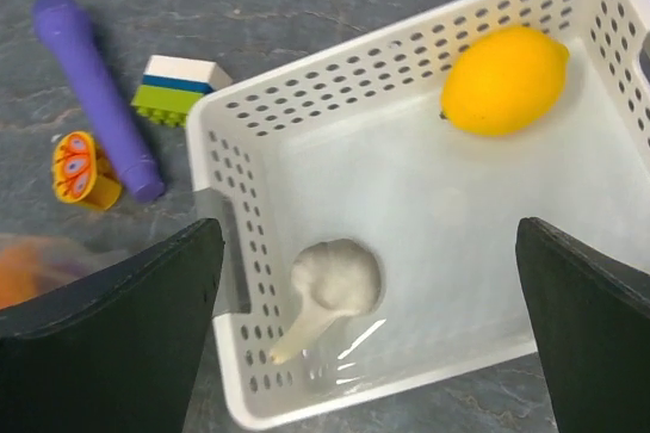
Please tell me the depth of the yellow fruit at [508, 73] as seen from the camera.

Roughly 32.7 centimeters from the viewpoint.

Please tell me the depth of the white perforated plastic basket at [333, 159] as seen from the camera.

Roughly 39.9 centimeters from the viewpoint.

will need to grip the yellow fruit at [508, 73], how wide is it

Best guess: 6.7 centimeters.

